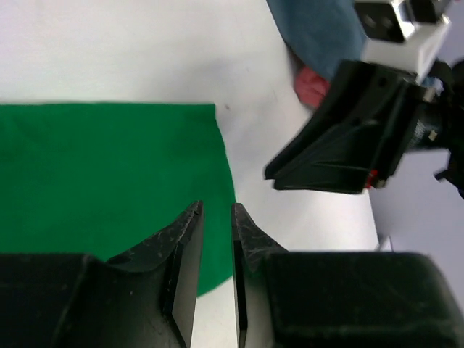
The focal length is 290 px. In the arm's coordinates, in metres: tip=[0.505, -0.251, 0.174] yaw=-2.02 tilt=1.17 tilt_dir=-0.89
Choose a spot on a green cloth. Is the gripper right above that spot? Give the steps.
Green cloth: pixel (97, 175)
Where the gripper would land: (103, 206)
Gap right in the image ≈ -0.008 m
Gap up in the image ≈ 0.027 m
Image right, in the arm's axes = (cos(yaw), sin(yaw)) = (cos(-2.02), sin(-2.02)) = (-0.434, -0.901)
Image up, in the arm's axes = (-sin(yaw), cos(yaw)) = (0.901, -0.434)
Move = gap right × image right + gap up × image up = -0.008 × (-0.434, -0.901) + 0.027 × (0.901, -0.434) = (0.028, -0.005) m
New position = tip + move = (0.505, -0.251) + (0.028, -0.005) = (0.533, -0.256) m
Length of the move = √(0.028² + (-0.005)²) = 0.028 m
Lined up (within 0.02 m)? 0.028 ≥ 0.02, so no
